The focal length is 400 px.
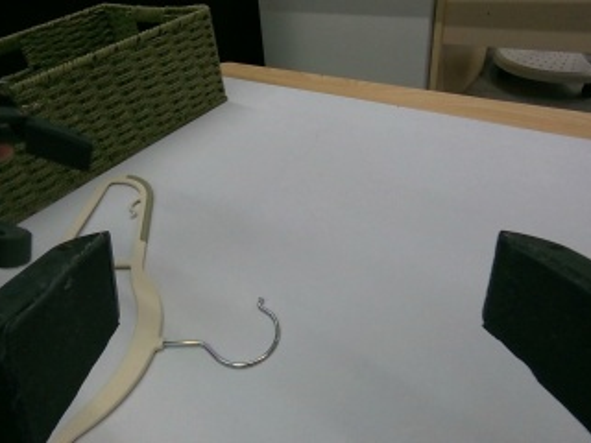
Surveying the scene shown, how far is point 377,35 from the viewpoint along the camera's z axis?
1488 millimetres

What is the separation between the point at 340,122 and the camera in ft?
1.525

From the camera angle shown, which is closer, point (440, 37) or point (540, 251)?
point (540, 251)

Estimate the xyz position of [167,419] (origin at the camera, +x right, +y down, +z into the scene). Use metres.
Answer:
(-0.073, 0.112, 0.221)

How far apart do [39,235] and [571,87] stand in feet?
6.444

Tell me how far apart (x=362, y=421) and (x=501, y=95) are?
1.825 metres

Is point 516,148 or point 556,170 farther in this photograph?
point 516,148

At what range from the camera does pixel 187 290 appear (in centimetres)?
29.4

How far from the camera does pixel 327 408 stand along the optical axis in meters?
0.218

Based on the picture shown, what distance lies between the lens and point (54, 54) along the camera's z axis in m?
0.575

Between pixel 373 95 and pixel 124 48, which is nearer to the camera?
pixel 124 48

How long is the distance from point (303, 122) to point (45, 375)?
0.442 meters

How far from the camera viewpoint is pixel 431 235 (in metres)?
0.311

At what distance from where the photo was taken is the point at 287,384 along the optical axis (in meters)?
0.231

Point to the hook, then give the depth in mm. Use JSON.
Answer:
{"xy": [241, 364], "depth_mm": 242}

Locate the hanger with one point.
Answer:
(143, 285)

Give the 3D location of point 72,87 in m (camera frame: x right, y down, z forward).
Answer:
(-0.223, -0.134, 0.383)

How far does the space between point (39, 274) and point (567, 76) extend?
1962 mm

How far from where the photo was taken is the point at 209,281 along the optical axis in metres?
0.300
